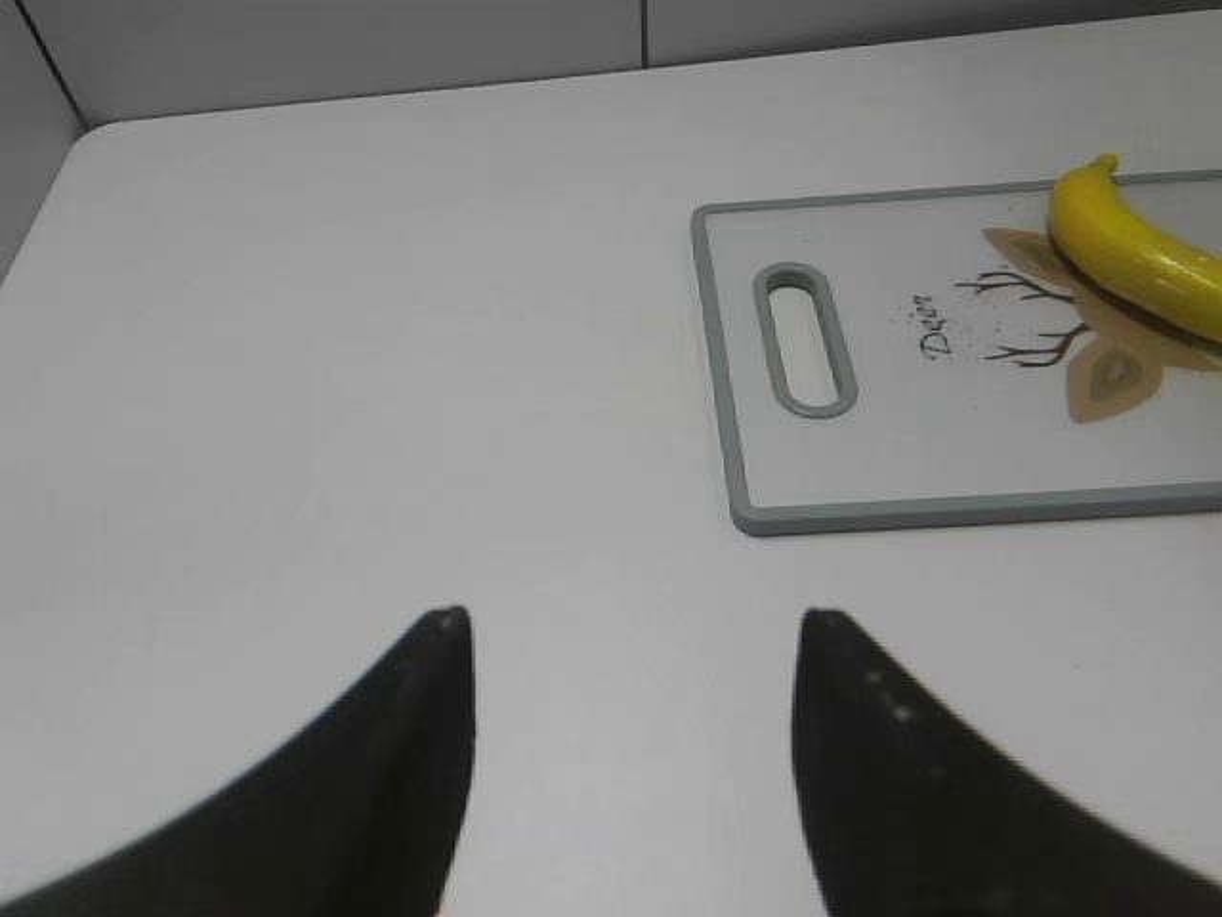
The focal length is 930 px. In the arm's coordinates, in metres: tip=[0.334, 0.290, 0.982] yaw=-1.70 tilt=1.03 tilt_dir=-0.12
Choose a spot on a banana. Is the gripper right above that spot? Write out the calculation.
Banana: pixel (1165, 276)
Where the gripper would land: below the image
Offset right in the image ≈ 0.249 m
Offset up in the image ≈ 0.283 m
Image right, in the arm's axes = (cos(yaw), sin(yaw)) = (cos(-1.70), sin(-1.70)) = (-0.129, -0.992)
Image up, in the arm's axes = (-sin(yaw), cos(yaw)) = (0.992, -0.129)
Move = offset right * image right + offset up * image up = 0.249 * (-0.129, -0.992) + 0.283 * (0.992, -0.129) = (0.249, -0.284) m
Target = tip + move = (0.334, 0.290) + (0.249, -0.284) = (0.583, 0.006) m
Length of the move = sqrt(0.249^2 + (-0.284)^2) = 0.378 m
Lined up (within 0.02 m)? 0.378 >= 0.02, so no
